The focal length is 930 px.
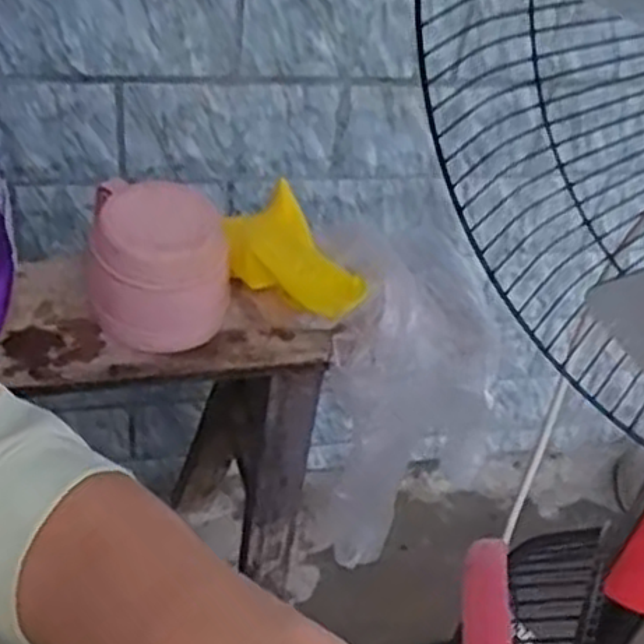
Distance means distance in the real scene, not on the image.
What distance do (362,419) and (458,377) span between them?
9.4cm

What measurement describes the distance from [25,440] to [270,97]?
65.5 cm

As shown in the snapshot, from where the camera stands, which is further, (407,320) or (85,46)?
(85,46)

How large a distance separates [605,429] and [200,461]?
2.000 feet

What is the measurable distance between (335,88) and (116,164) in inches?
9.03

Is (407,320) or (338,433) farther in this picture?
(338,433)

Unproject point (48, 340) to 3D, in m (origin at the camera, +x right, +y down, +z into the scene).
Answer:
(-0.224, 0.016, 0.764)

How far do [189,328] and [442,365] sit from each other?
0.216 metres

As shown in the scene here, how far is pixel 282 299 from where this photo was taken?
78.7 cm

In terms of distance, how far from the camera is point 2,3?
0.841 meters

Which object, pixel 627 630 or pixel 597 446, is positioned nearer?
pixel 627 630

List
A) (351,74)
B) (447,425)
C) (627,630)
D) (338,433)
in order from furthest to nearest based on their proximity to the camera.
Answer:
(338,433)
(351,74)
(447,425)
(627,630)

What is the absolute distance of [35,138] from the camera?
3.093 feet

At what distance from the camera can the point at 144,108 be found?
0.921 meters

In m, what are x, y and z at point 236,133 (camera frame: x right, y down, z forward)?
(-0.084, -0.180, 0.948)

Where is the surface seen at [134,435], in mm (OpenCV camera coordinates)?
(-250, 152, 1232)

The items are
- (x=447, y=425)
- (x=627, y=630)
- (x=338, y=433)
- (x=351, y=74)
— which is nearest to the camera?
(x=627, y=630)

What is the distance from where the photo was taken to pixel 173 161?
0.955 meters

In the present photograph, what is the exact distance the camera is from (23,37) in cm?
86.5

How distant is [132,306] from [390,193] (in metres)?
0.390

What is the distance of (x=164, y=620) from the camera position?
9.61 inches

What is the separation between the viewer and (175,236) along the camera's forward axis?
0.715 m

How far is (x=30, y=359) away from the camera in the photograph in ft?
2.433
